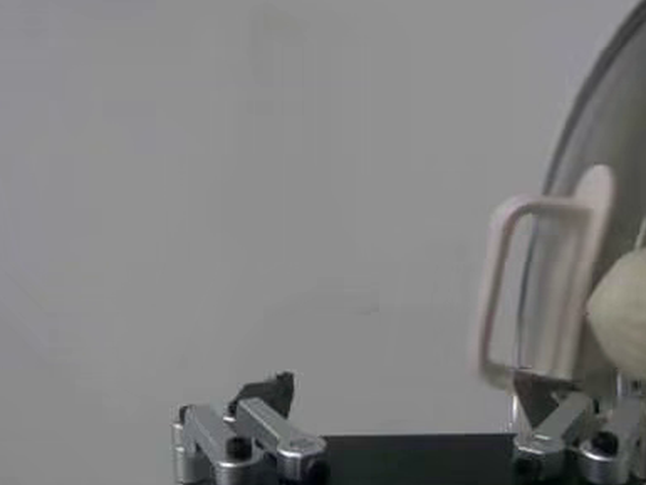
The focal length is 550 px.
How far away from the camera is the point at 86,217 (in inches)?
22.87

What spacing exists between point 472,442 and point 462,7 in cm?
47.7

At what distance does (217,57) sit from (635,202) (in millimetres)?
410

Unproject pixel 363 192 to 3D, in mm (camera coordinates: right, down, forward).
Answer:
(41, -50, 547)

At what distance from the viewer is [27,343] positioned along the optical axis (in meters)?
0.591

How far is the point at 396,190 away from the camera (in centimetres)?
54.3

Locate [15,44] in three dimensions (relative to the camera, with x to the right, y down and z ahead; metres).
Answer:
(-0.306, -0.198, 0.585)

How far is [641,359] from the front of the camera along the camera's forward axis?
28.2 centimetres

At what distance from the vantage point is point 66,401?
1.930ft

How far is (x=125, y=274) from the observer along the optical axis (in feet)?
1.895

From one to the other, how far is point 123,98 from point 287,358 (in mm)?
308

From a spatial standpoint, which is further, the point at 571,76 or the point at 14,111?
the point at 14,111

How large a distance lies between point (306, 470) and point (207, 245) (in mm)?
431

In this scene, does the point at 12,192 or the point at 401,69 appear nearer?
the point at 401,69

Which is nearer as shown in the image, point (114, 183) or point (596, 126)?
point (596, 126)

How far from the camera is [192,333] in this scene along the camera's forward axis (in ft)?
1.872

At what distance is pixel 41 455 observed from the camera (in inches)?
23.36
